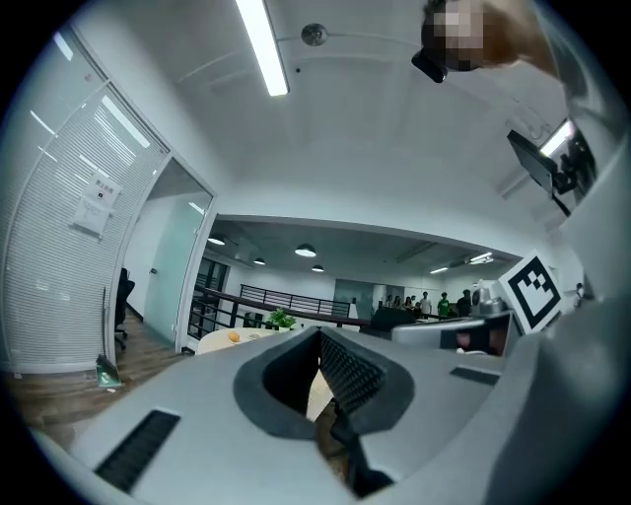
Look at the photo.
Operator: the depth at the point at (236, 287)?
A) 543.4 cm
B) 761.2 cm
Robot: B) 761.2 cm
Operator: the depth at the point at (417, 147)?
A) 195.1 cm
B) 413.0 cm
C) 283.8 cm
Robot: A) 195.1 cm
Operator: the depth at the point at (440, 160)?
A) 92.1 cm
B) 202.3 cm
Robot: B) 202.3 cm
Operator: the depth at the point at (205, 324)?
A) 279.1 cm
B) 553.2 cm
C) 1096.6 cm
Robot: B) 553.2 cm
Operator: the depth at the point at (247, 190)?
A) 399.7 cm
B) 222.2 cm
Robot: B) 222.2 cm
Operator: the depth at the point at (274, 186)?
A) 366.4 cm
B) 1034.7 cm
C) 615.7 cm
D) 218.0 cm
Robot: D) 218.0 cm
